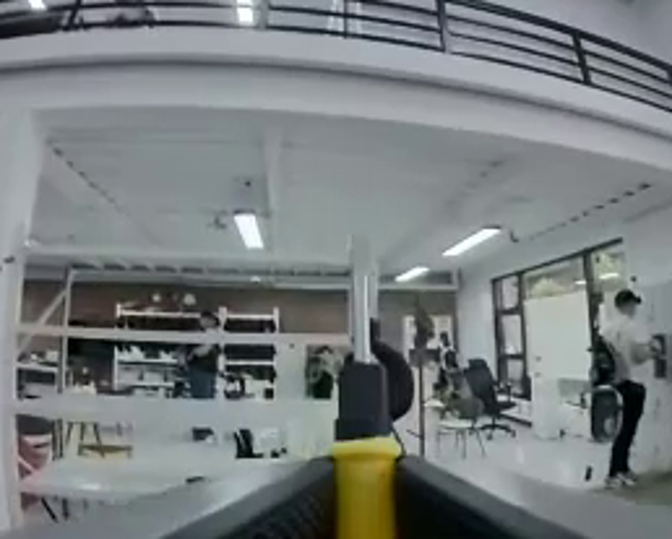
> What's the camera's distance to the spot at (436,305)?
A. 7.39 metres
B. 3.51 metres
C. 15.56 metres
A.
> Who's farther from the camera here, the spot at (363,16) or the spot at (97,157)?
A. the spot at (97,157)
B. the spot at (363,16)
A.
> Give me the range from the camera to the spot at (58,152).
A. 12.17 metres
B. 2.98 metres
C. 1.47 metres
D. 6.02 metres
B.
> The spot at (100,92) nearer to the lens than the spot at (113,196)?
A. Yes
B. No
A.
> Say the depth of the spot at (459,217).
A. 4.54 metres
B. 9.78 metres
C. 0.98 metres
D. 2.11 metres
A.
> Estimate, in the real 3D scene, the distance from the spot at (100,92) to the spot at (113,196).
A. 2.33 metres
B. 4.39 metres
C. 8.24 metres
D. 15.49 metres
A.
